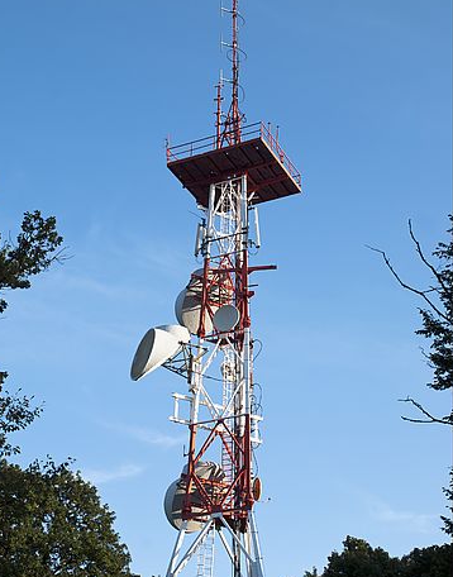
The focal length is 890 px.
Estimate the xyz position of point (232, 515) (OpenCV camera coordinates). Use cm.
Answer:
(19, 740, 2873)

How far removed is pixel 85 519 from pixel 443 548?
1524cm

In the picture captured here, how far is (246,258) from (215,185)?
140 inches

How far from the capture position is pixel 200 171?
3443 cm

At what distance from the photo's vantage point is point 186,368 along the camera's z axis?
31.3m

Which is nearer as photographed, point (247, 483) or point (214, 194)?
point (247, 483)

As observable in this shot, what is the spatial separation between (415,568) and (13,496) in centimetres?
1946

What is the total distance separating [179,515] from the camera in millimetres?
29747

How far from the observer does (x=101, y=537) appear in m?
34.0

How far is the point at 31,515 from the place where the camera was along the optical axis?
31.2 meters

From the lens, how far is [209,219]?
112ft

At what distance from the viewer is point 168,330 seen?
3089 cm

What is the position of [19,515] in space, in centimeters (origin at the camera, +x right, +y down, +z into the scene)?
(-444, 488, 1904)

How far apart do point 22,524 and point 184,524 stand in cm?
590

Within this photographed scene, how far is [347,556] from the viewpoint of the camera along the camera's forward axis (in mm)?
35953

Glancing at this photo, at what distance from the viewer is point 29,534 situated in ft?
102

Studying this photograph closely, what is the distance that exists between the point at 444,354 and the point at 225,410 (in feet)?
51.1

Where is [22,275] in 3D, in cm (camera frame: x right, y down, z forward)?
(-430, -28, 1875)

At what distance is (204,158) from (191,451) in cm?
1111
